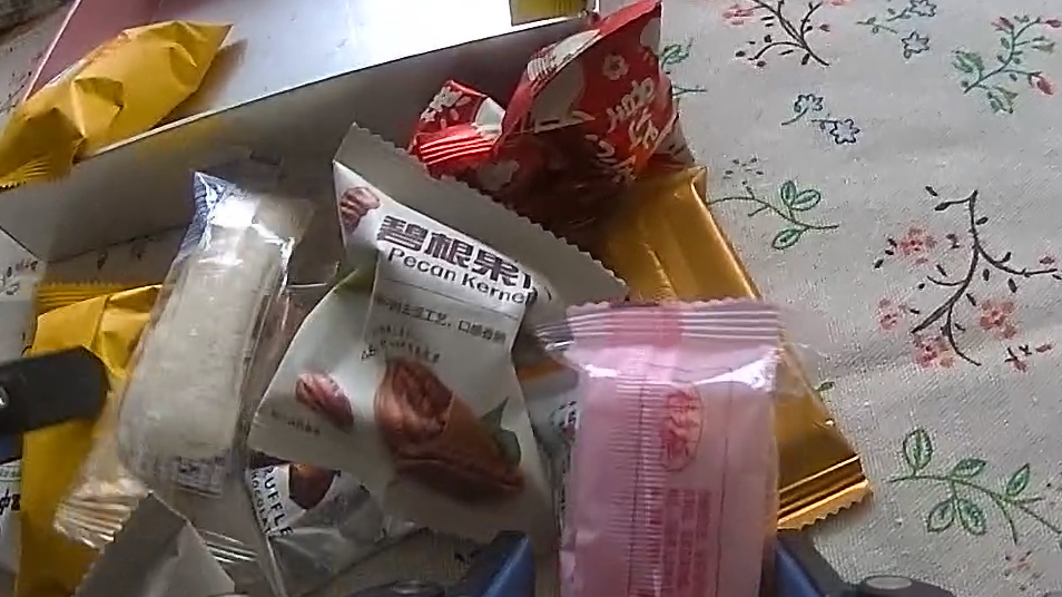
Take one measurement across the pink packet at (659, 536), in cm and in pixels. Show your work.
Real size ≈ 3.2 cm
Endpoints: (562, 533), (773, 541)
Size in the image = √((773 - 562)² + (541 - 533)²) = 211 px
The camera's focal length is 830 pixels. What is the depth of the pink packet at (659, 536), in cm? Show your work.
Depth = focal length · real size / size in the image = 830 · 3.2 / 211 = 12.6 cm
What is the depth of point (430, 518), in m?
0.177
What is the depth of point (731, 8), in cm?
26.7
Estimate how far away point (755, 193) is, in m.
0.229
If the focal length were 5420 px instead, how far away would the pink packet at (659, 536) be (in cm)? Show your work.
Depth = focal length · real size / size in the image = 5420 · 3.2 / 211 = 82.2 cm
